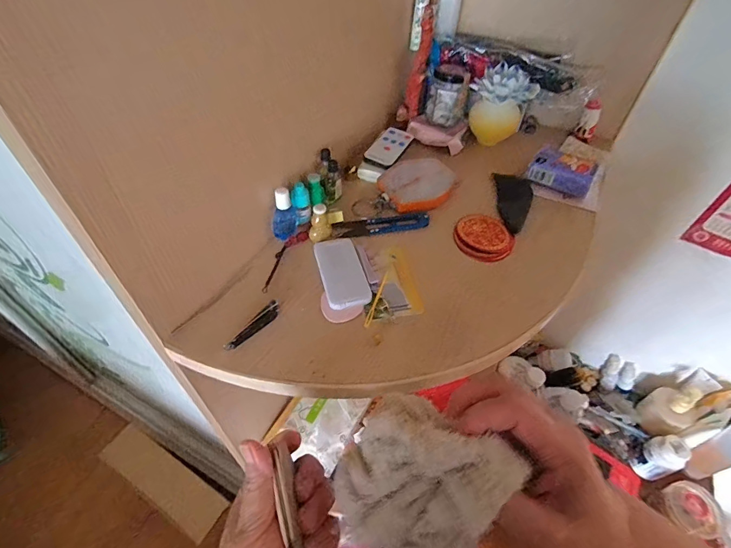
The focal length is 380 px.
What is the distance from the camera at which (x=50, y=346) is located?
43.75 inches

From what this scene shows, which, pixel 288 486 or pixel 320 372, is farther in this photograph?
pixel 320 372

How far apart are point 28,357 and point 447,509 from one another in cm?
197.2

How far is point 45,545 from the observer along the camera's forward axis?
917 mm

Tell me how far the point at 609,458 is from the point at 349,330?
0.667 m

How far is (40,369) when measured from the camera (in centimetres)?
160.0

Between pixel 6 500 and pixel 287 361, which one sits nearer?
pixel 287 361

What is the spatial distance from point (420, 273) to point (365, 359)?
109mm

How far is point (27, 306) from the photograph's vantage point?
101.0 centimetres

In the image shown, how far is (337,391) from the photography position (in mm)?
301

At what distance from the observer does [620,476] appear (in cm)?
69.3

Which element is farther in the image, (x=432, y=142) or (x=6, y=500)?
(x=6, y=500)

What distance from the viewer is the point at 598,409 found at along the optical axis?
795mm

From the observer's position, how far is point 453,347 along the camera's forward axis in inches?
12.72

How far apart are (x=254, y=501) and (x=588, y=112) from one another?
0.597 meters

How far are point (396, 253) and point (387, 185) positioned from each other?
10.5 cm

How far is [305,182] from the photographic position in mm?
397

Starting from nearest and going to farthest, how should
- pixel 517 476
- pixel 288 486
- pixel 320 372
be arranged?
pixel 517 476 < pixel 288 486 < pixel 320 372

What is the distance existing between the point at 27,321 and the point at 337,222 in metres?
1.079

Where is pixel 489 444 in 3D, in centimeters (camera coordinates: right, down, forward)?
(6.8, 9.4, 21.0)

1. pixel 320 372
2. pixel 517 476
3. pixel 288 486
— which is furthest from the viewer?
pixel 320 372

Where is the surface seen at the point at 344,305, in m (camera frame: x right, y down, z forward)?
(-0.019, 0.028, 0.343)

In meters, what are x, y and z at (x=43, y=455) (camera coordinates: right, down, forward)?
(-0.855, 0.482, 1.016)
